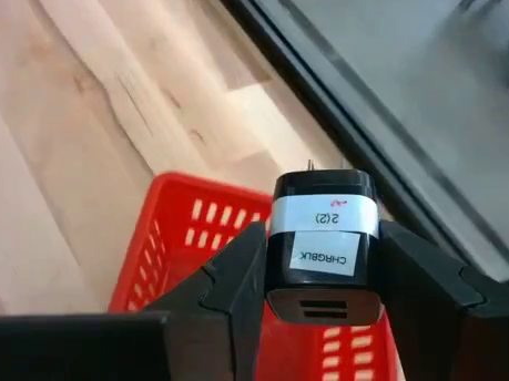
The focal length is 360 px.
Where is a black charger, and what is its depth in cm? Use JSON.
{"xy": [323, 240], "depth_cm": 9.4}
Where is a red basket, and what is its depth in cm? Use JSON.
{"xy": [197, 209], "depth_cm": 17.0}
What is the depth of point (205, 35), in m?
0.29
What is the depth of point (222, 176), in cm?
23.1
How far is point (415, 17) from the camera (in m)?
2.23
